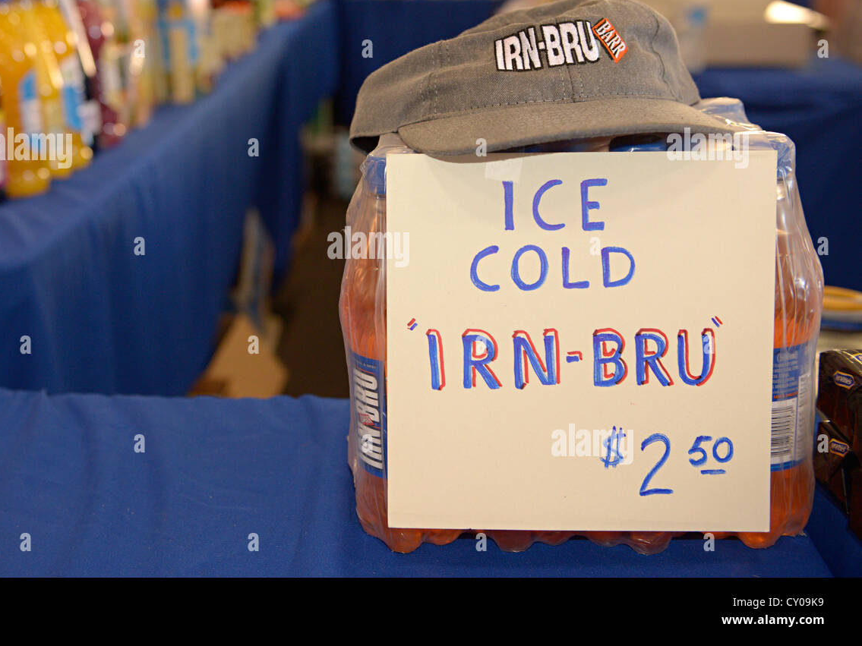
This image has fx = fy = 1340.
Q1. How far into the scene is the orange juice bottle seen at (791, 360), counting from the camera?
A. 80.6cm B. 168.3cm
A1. A

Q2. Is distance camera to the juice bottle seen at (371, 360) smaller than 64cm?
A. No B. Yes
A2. A

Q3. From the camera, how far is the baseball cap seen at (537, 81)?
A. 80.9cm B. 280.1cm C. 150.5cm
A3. A

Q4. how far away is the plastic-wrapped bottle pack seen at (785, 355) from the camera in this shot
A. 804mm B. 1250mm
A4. A

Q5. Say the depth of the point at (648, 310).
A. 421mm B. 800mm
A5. B

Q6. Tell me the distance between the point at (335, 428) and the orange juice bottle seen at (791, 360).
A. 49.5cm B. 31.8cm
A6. B

